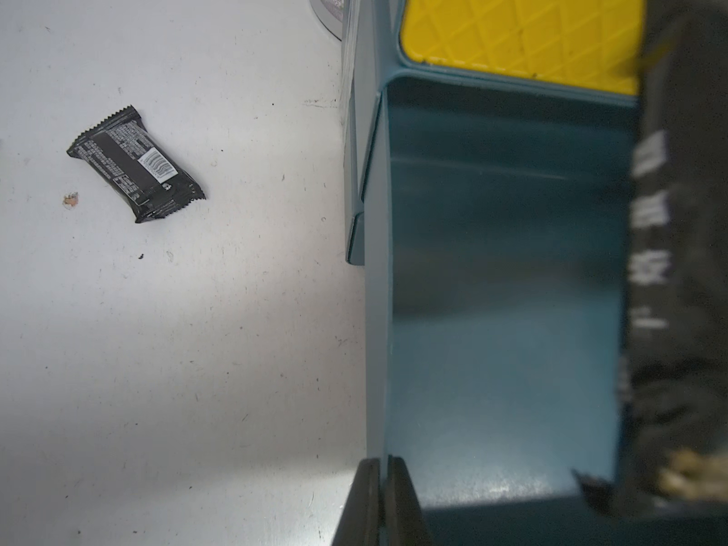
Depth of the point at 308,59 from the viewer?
The camera is 0.295 m from the point at 308,59.

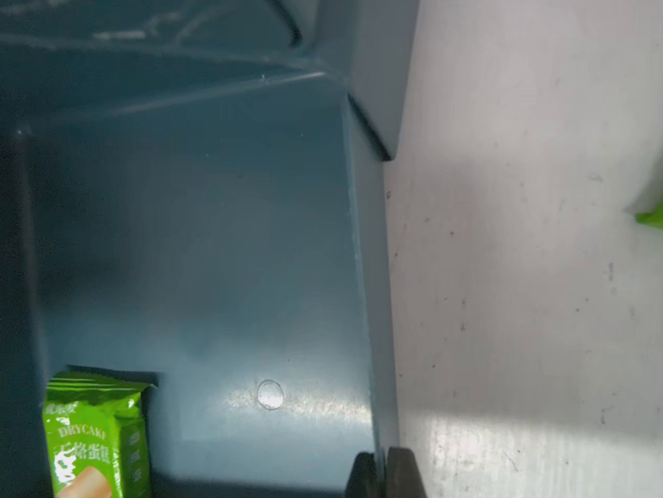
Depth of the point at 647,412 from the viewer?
The camera is 0.114 m from the point at 647,412.

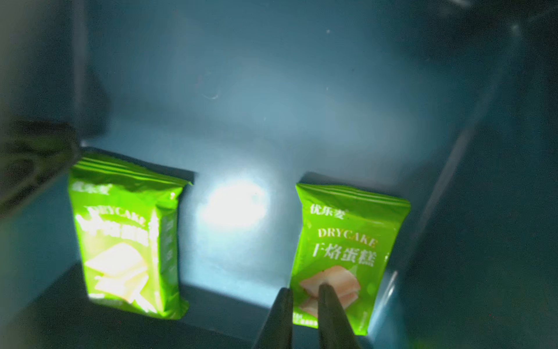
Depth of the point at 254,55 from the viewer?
The camera is 0.093 m from the point at 254,55.

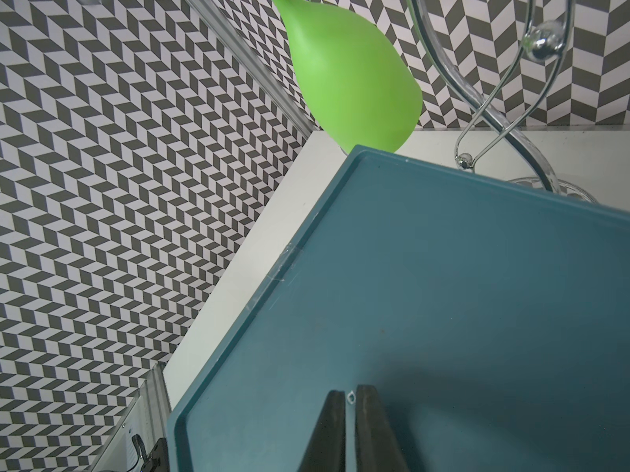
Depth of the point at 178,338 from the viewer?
The camera is 0.762 m from the point at 178,338.

